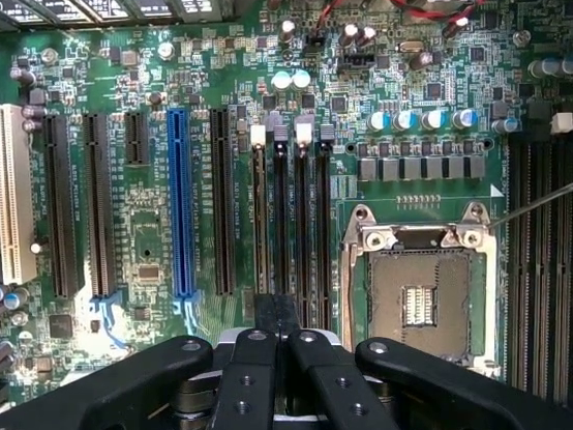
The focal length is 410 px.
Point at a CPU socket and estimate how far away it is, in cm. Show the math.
Position in the image: (422, 291)
Edges: (366, 290), (497, 288)
Span in pixels = √((497 − 366)² + (290 − 288)²) = 131 px
Physical span ≈ 6.6 cm
Distance = focal length × physical span ÷ span in pixels = 410 × 6.6 ÷ 131 = 20.7 cm
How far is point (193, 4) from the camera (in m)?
0.178
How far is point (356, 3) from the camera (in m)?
0.193
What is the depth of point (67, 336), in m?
0.212
